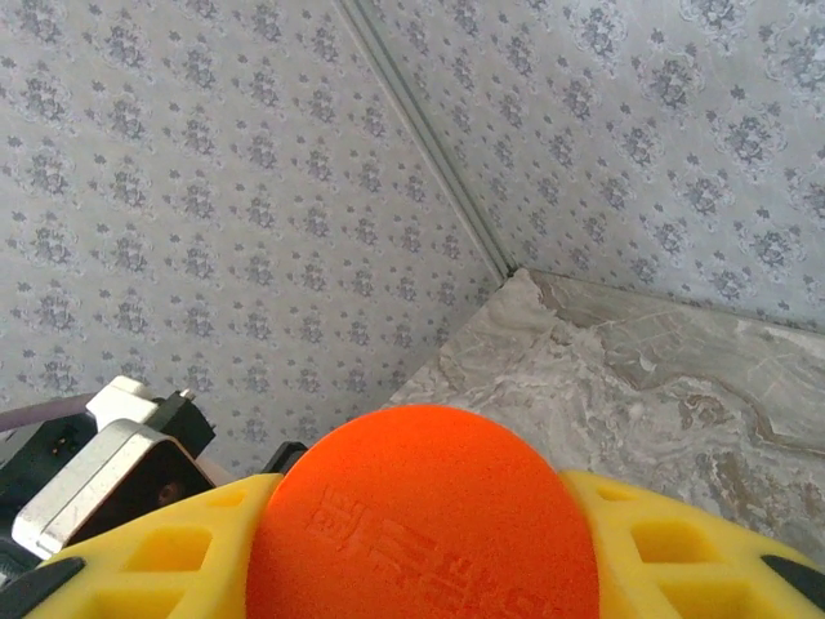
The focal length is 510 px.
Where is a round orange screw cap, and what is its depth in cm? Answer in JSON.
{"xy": [419, 512], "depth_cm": 7.3}
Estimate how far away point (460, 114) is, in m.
0.759
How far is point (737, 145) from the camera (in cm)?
46.9
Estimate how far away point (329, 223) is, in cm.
80.5
